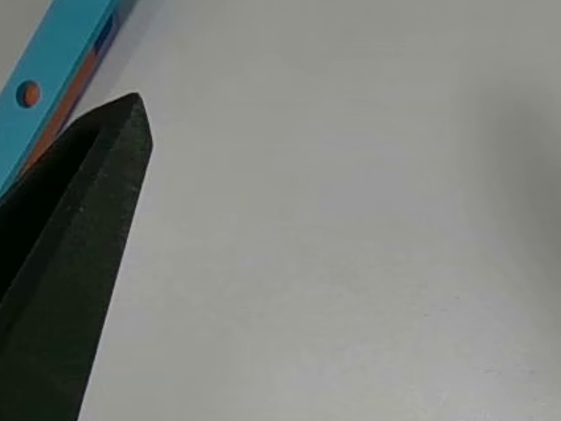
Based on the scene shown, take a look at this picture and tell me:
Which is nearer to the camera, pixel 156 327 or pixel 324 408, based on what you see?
pixel 324 408

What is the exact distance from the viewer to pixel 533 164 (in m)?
0.232

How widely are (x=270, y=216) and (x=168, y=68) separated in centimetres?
6.1

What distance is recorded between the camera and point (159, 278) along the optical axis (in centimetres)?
27.6

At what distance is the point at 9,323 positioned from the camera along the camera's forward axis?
87 mm

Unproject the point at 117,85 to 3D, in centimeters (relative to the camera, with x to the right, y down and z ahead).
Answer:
(-5.2, -4.1, 29.1)

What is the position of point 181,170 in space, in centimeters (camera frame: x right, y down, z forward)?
(-3.0, -1.3, 27.8)

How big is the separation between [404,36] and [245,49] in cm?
5.2

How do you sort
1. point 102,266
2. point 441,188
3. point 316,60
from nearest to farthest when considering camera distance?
point 102,266 < point 441,188 < point 316,60

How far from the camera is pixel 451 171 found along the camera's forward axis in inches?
9.52

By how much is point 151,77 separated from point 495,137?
115 millimetres

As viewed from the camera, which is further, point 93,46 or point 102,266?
point 93,46

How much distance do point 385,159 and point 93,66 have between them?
108 mm

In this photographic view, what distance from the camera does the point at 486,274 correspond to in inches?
9.25

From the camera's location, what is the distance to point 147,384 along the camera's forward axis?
27.4cm

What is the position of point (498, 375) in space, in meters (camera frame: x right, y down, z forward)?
(0.059, 0.044, 0.231)

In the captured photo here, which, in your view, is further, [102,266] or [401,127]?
[401,127]

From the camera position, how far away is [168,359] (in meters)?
0.272

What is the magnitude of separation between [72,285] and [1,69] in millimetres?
229

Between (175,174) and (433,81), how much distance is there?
87 mm

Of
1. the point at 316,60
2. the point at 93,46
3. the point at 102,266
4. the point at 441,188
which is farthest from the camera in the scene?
the point at 93,46

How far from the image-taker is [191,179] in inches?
10.86

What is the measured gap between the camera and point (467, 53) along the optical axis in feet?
0.799
